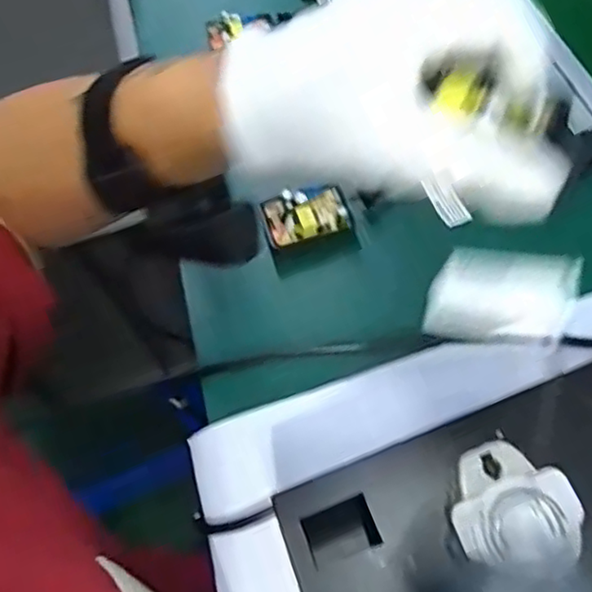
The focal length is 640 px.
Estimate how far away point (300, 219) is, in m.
0.418
